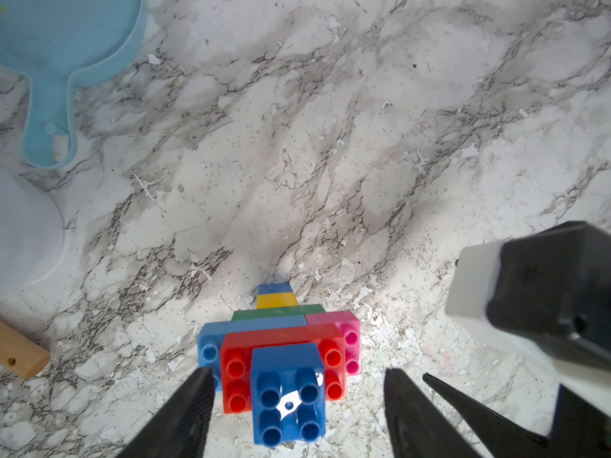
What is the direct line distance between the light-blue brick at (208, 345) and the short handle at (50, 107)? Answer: Taking depth into account, the light-blue brick at (208, 345) and the short handle at (50, 107) are 23.2 centimeters apart.
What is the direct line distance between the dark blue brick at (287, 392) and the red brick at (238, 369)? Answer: From the dark blue brick at (287, 392) to the red brick at (238, 369) it is 2.6 centimeters.
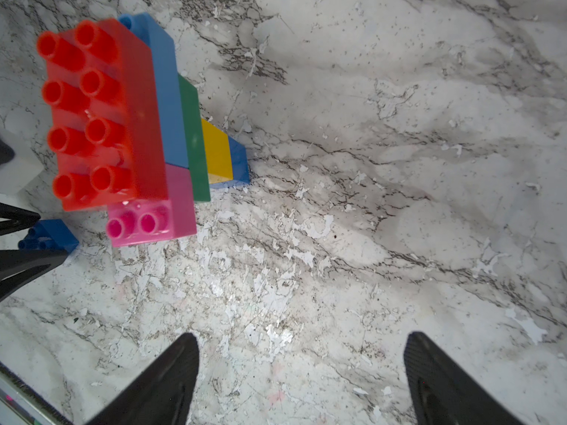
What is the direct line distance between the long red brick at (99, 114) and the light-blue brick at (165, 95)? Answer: Taking depth into account, the long red brick at (99, 114) and the light-blue brick at (165, 95) are 3.2 centimeters apart.
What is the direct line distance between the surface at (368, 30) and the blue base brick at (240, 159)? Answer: From the surface at (368, 30) to the blue base brick at (240, 159) it is 14.7 centimeters.
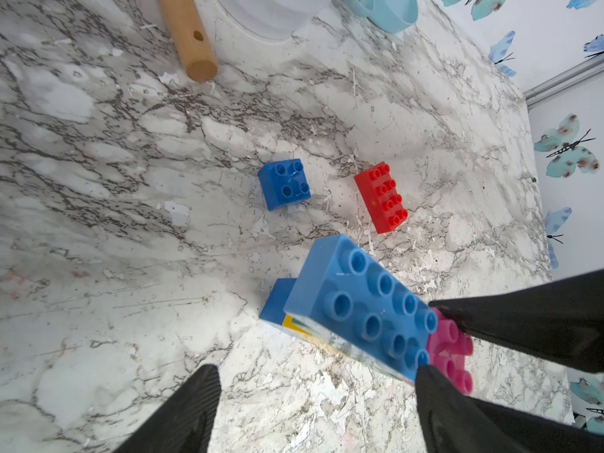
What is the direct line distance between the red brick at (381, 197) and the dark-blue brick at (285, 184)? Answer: Taking depth into account, the red brick at (381, 197) and the dark-blue brick at (285, 184) are 11.1 centimeters apart.
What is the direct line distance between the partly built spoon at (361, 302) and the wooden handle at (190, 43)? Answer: From the partly built spoon at (361, 302) to the wooden handle at (190, 43) it is 18.4 centimeters.
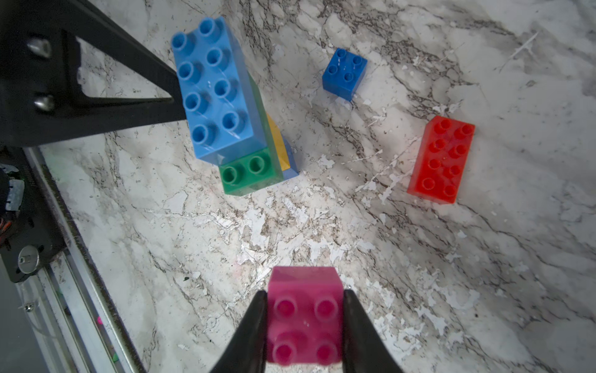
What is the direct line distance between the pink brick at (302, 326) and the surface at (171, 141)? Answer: Taking depth into account, the pink brick at (302, 326) and the surface at (171, 141) are 23.9 centimeters apart.
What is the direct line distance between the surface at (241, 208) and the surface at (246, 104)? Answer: From the surface at (241, 208) to the surface at (246, 104) it is 13.6 centimeters.
